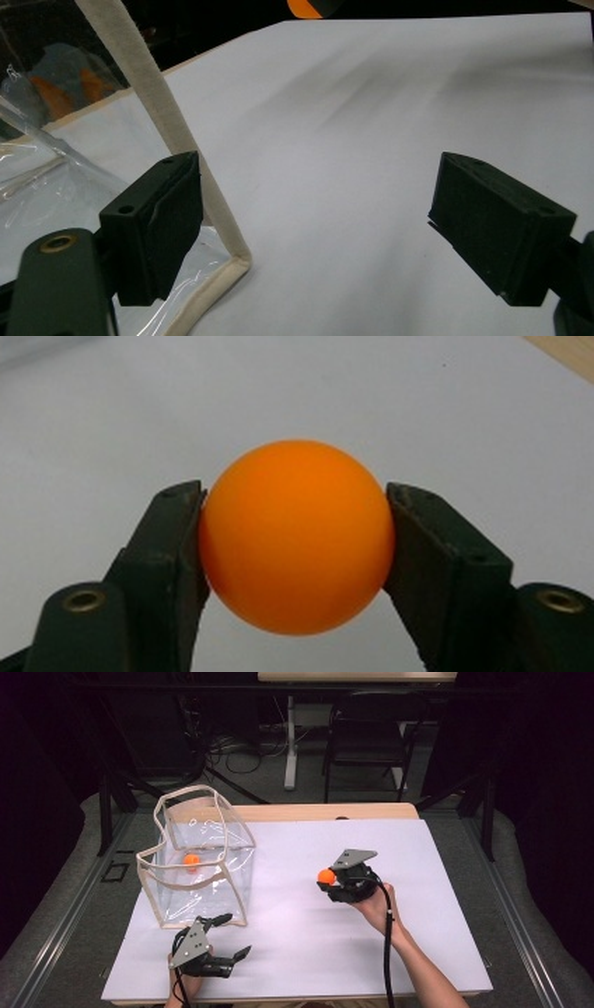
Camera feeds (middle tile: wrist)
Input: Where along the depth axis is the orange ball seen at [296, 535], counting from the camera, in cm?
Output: 7.5 cm
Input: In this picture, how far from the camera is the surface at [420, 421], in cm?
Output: 27.0 cm
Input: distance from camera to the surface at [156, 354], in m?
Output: 0.258 m
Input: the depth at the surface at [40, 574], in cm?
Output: 18.4 cm
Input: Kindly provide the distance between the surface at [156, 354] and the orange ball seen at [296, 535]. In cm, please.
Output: 21.8 cm
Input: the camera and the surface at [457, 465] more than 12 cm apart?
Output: yes
